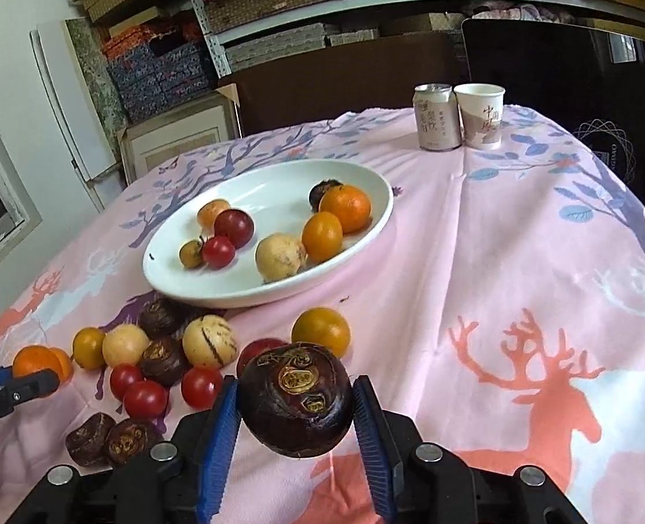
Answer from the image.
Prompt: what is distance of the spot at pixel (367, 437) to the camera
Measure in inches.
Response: 3.7

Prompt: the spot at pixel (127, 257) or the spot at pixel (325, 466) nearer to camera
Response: spot at pixel (325, 466)

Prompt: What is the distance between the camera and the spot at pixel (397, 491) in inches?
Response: 2.6

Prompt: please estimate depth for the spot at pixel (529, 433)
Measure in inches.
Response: 5.8

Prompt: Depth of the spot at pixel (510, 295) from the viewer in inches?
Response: 9.0

